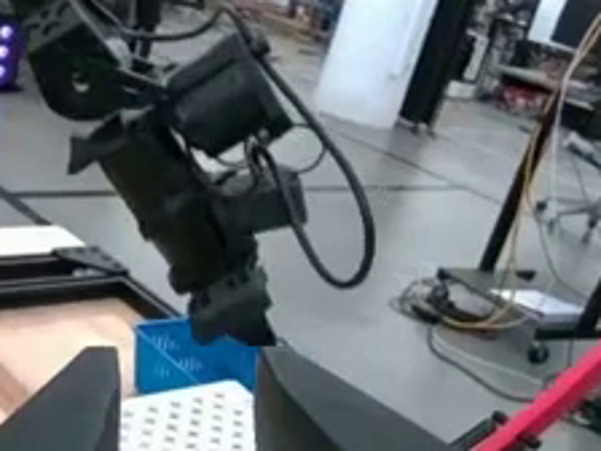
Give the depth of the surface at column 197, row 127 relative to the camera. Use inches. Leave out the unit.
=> 22.9
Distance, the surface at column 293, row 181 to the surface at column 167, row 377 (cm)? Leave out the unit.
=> 18.9
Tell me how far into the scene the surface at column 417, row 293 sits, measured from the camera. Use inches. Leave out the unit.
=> 145.9
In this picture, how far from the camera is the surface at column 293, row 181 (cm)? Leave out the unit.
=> 65.1
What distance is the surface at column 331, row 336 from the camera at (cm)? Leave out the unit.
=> 318.4
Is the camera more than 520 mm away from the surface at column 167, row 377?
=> Yes
